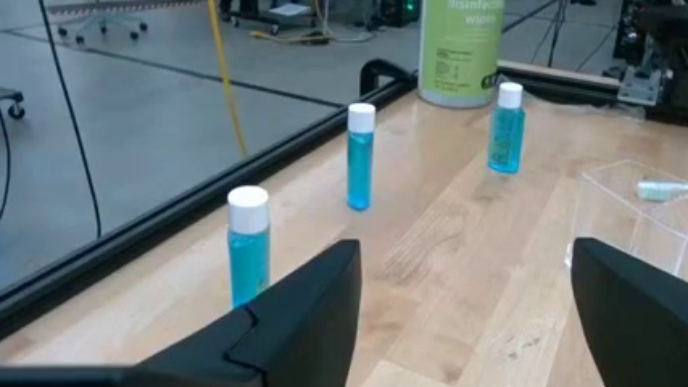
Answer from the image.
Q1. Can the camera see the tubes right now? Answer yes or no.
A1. yes

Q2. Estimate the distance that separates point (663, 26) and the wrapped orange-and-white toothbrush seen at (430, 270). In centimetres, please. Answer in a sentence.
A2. I can't see the wrapped orange-and-white toothbrush here.

